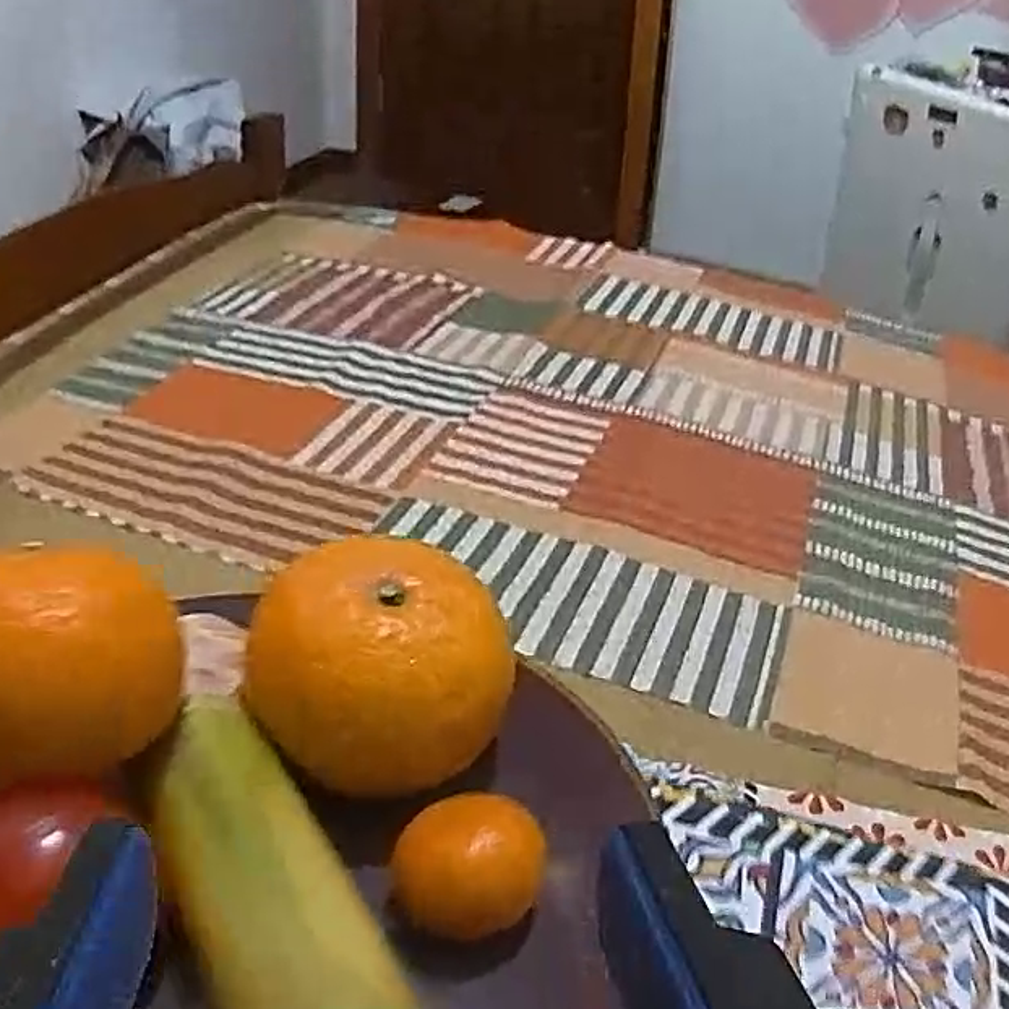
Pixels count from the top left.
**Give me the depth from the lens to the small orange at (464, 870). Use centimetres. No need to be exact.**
21 cm

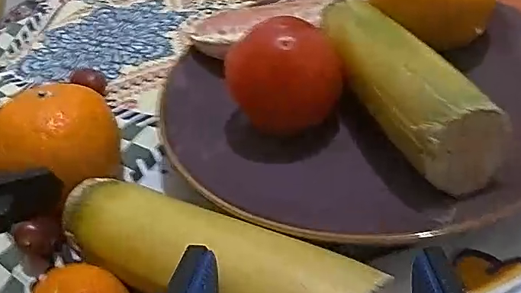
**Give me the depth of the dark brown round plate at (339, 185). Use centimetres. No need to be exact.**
18 cm

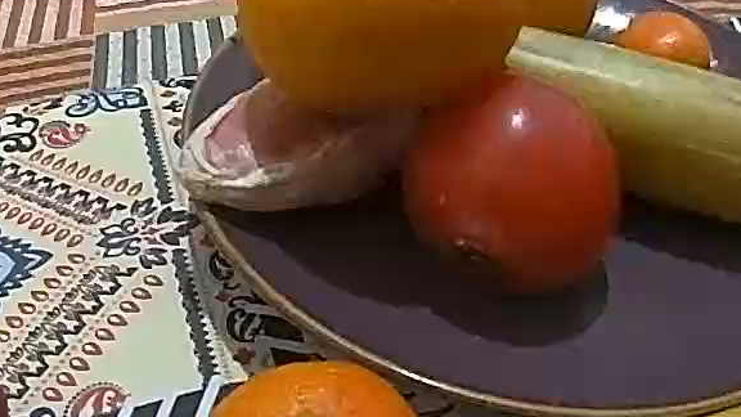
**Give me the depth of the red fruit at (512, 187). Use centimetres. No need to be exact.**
16 cm

